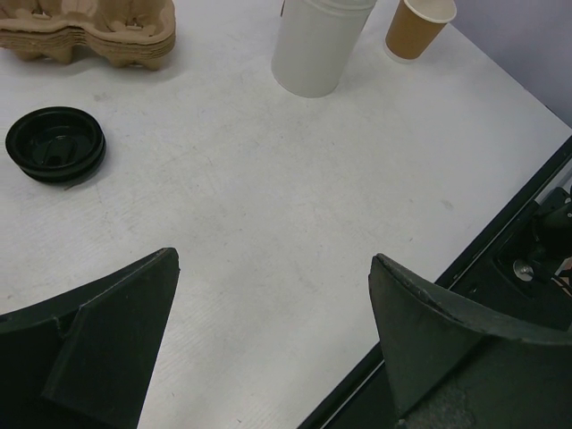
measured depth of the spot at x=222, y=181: 42.6 centimeters
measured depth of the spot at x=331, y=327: 38.2 centimeters
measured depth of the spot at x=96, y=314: 8.7 centimeters
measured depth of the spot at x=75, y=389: 7.9 centimeters
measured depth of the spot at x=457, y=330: 7.3 centimeters
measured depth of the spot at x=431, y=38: 53.5 centimeters
